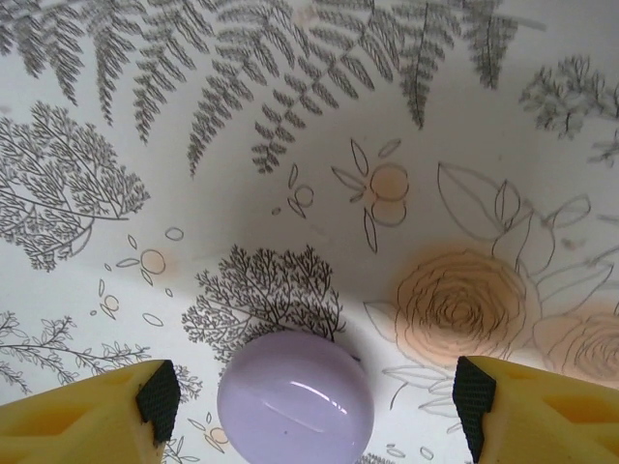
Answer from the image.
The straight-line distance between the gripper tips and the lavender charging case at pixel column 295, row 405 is 22 mm.
